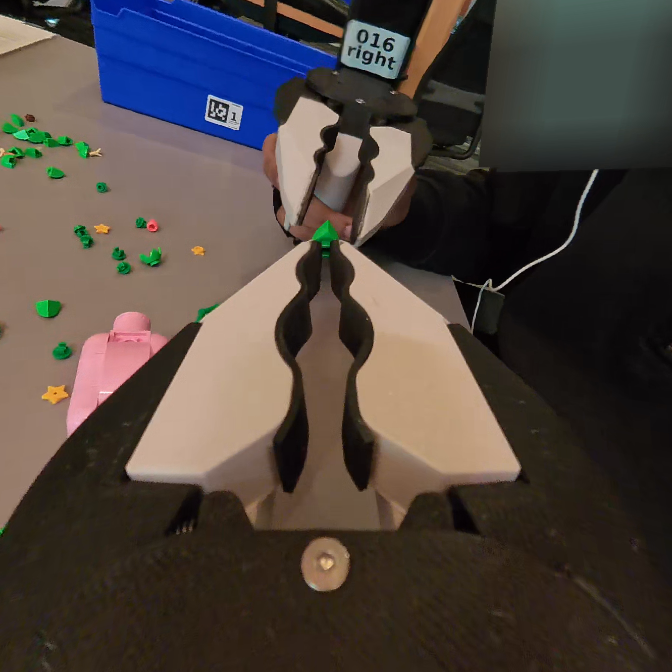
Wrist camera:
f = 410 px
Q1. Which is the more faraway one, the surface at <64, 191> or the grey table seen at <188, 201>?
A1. grey table seen at <188, 201>

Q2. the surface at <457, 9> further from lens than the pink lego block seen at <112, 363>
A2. Yes

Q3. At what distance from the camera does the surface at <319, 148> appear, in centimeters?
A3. 18.3

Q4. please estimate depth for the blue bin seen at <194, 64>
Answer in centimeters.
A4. 40.0

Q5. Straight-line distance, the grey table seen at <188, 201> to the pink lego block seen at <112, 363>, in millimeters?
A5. 236

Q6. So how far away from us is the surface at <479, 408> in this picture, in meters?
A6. 0.078

